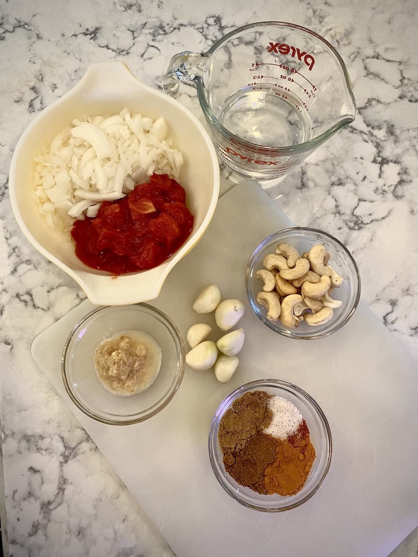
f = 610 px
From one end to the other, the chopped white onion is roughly 13 centimeters.
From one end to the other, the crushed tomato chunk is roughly 10 centimeters.
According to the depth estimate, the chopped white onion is 53 centimeters from the camera.
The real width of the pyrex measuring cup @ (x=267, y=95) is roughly 15 centimeters.
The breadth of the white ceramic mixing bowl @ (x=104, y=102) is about 18 centimeters.
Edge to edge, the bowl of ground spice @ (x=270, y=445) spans 11 centimeters.
